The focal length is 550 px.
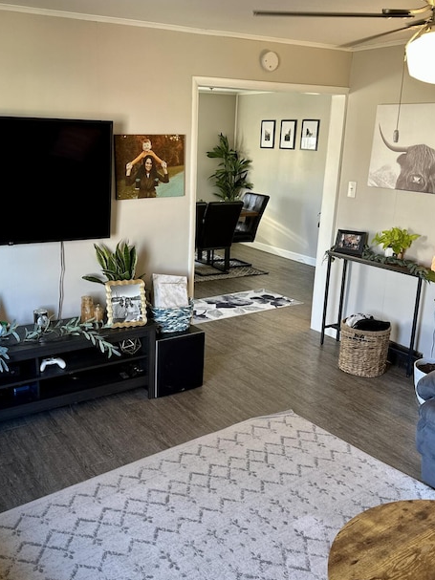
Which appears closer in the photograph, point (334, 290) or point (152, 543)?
point (152, 543)

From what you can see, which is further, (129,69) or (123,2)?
(129,69)

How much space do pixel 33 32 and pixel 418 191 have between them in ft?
9.57

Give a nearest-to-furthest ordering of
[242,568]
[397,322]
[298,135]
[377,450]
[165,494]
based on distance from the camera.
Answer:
[242,568] → [165,494] → [377,450] → [397,322] → [298,135]

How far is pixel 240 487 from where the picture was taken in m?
2.84

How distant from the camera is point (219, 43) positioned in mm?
3965

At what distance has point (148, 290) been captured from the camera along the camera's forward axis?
413cm

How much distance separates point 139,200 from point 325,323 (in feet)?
7.18

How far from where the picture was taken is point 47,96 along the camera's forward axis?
3373 millimetres

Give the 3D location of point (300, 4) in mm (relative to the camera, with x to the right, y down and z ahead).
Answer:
(449, -1554, 3067)

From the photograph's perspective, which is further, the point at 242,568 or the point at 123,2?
the point at 123,2

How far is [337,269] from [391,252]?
2.31 ft

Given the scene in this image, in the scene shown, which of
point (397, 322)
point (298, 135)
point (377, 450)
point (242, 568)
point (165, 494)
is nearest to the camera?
point (242, 568)

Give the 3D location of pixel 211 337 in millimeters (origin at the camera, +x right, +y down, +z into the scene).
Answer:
(-55, 433, 4999)

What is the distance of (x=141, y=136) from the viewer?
3.78 m

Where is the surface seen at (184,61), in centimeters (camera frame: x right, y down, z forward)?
(-23, -158, 385)

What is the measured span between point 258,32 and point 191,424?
2.73 meters

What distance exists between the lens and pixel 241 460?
10.1 ft

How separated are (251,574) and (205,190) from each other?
7.26 m

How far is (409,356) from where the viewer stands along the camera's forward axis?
439 cm

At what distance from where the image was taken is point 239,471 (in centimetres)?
298

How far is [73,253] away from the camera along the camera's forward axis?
3.69 meters

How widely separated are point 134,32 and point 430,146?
226 centimetres
